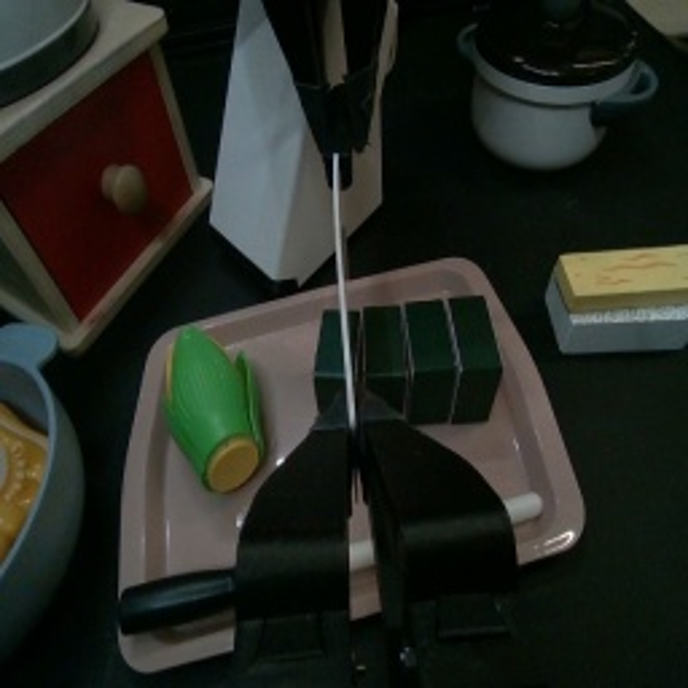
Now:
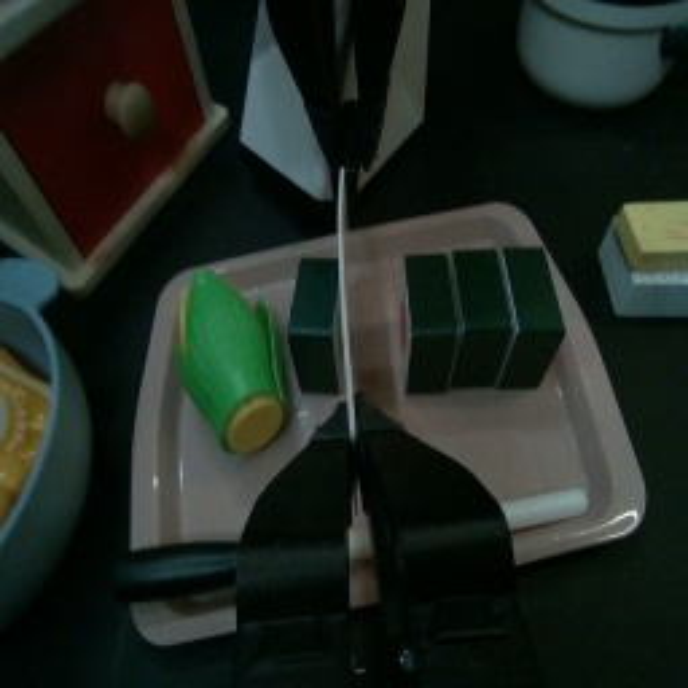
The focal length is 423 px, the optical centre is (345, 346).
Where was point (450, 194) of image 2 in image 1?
[412, 251]
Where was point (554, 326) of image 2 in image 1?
[493, 364]
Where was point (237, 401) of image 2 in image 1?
[217, 442]
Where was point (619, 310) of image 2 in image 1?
[563, 348]
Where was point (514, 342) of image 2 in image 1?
[459, 381]
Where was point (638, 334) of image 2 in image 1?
[580, 369]
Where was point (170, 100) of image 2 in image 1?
[160, 177]
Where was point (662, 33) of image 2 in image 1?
[591, 107]
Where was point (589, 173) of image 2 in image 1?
[537, 227]
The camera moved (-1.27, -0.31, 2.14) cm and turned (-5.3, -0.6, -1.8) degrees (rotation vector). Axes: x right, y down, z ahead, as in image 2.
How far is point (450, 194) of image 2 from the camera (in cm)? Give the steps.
In image 1: (412, 251)
Lens distortion: small, but non-square pixels can throw off triangulation
Depth by eye ≈ 24.6 cm
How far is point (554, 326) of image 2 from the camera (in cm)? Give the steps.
In image 1: (493, 364)
Lens distortion: small
With the camera's turn undone = (493, 364) rotated by (5.3, 0.6, 1.8) degrees = (498, 330)
Parallax in x = 498 - 554 = -56 px
Pixels from centre = 498 - 345 = 153 px
Depth = (focal length * move right - pixels from centre * move ahead) / parallax = (423 * (-1.27) - 153 * 2.14) / (-56) = (-537.21 - 327.42) / (-56) = -864.63 / (-56) = 15.4 cm
